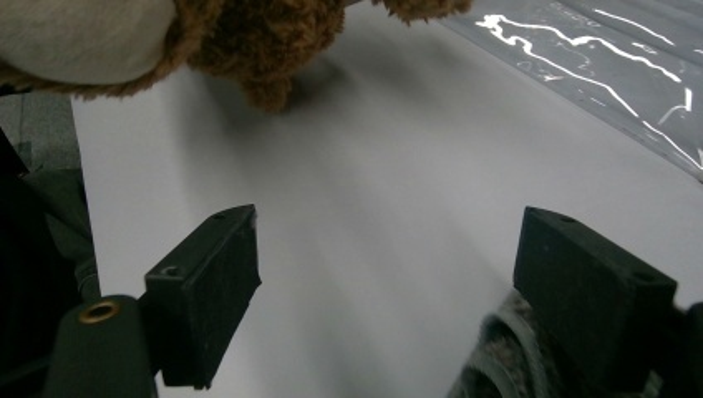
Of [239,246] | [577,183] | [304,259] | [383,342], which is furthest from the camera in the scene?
[577,183]

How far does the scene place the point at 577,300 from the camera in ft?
0.249

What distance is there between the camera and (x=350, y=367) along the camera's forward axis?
0.147 m

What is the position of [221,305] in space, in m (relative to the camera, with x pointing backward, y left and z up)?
(-0.076, 0.028, -0.023)

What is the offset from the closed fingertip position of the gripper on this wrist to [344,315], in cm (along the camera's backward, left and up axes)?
(-4.9, 1.2, -4.6)

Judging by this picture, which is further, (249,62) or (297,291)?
(249,62)

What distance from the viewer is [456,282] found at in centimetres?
16.8

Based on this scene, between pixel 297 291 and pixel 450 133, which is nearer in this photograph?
pixel 297 291

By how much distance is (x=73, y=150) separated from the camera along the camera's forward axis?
1.222m

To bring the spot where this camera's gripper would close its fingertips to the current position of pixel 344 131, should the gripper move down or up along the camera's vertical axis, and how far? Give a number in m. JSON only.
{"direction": "up", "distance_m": 0.050}

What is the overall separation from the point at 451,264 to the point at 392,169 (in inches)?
2.64

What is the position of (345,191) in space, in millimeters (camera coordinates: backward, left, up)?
(-205, 3, 4)

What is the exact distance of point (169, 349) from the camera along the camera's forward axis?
0.218ft

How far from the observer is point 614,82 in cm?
25.2

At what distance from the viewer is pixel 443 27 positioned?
309 millimetres

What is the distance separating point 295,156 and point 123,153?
0.113 m

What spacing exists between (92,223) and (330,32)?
0.172m

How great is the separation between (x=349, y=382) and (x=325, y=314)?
0.098 ft

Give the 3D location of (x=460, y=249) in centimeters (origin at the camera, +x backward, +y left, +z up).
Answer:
(-17.9, -5.4, -2.5)

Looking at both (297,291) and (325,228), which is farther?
(325,228)

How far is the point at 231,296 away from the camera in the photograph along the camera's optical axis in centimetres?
8.2

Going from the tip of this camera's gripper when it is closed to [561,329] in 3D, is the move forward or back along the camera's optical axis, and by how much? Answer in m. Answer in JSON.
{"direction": "back", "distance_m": 0.031}

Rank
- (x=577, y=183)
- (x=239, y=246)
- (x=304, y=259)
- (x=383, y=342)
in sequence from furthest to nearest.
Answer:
(x=577, y=183) → (x=304, y=259) → (x=383, y=342) → (x=239, y=246)

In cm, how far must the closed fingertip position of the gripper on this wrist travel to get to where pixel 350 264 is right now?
7.0

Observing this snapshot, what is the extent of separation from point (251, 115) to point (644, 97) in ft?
0.877

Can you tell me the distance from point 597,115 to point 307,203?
0.196 meters

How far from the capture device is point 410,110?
0.246 meters
